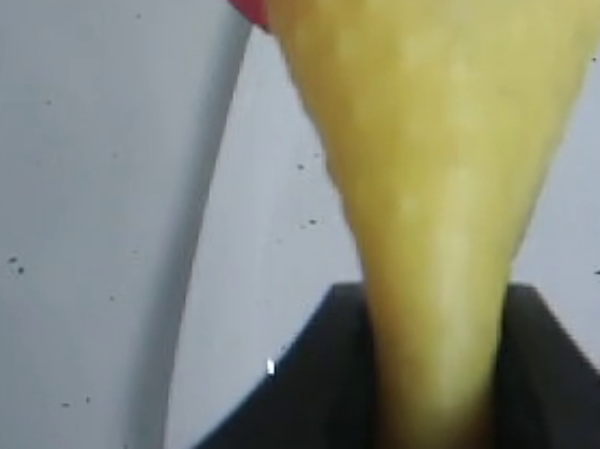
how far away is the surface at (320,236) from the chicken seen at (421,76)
I get 23.1 centimetres.
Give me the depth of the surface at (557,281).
Estimated at 32.3 centimetres.
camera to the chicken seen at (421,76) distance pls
Close to 10.1 centimetres.
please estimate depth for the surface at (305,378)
Looks like 9.4 centimetres.
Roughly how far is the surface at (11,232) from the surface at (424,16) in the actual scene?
Straight line: 26.0 centimetres.
